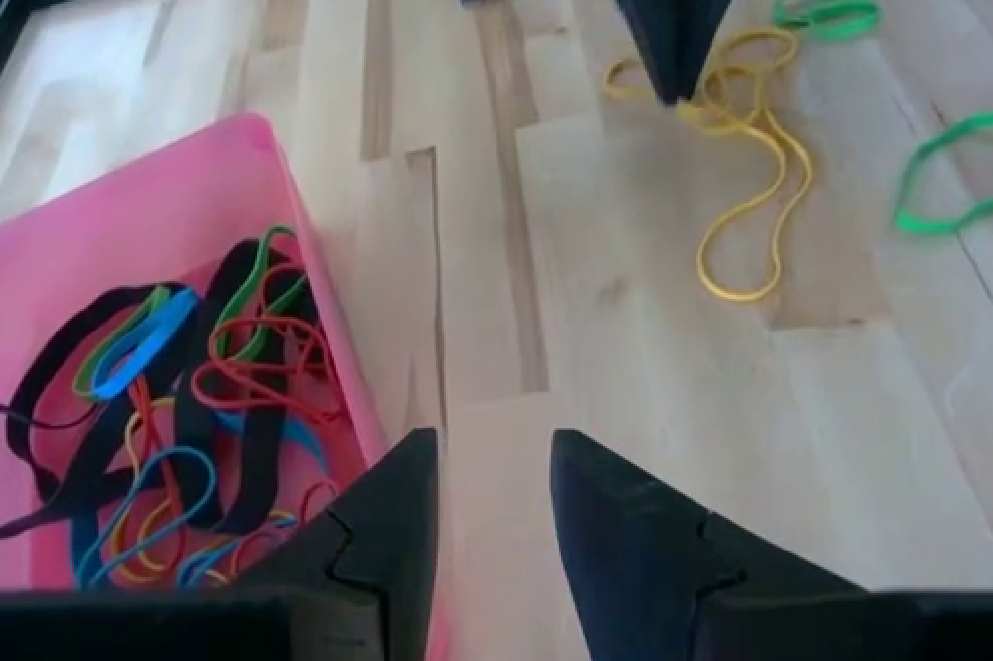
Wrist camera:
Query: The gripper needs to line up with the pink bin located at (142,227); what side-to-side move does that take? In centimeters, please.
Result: The lateral offset of the pink bin located at (142,227) from the gripper fingertips is 16.2 cm to the left.
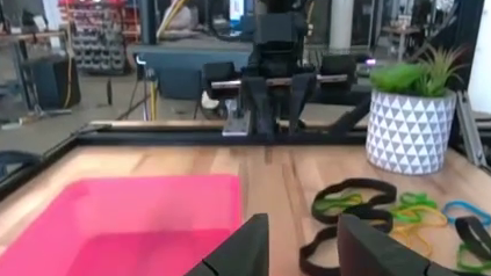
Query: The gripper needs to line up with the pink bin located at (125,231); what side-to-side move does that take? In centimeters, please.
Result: The lateral offset of the pink bin located at (125,231) from the gripper fingertips is 14.6 cm to the left.
